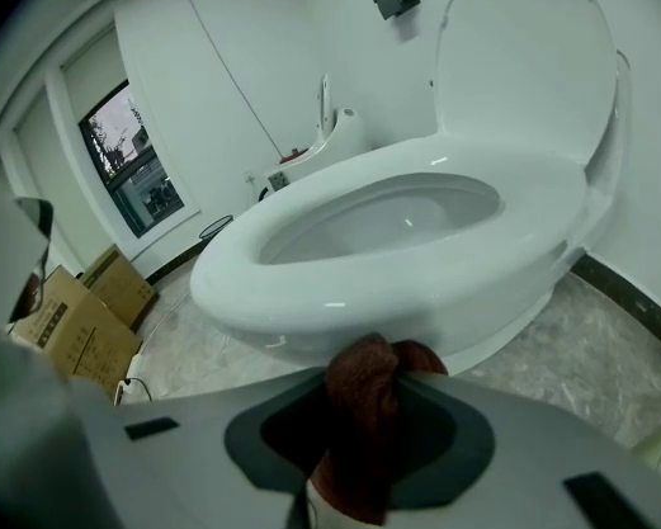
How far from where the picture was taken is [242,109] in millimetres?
1302

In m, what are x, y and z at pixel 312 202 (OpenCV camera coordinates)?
(-0.028, -0.094, 0.286)

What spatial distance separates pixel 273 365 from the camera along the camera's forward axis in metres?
0.561

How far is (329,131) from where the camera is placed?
2.958 ft

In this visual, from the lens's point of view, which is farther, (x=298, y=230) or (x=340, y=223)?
(x=340, y=223)

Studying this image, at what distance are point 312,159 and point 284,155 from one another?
811 millimetres

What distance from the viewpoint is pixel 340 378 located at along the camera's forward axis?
0.278ft

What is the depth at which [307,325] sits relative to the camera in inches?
3.99

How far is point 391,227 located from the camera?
0.369 meters

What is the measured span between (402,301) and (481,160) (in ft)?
0.954

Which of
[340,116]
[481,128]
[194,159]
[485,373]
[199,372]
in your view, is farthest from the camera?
[194,159]

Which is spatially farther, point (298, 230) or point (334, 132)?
point (334, 132)

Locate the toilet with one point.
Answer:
(429,255)

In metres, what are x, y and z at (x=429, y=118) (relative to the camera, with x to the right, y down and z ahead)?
(0.448, -0.711, 0.714)

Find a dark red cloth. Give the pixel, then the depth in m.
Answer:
(368, 412), 0.078 m

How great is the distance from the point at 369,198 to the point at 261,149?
5.248ft

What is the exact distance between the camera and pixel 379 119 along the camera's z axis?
104.5 cm

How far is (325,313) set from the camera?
100 mm
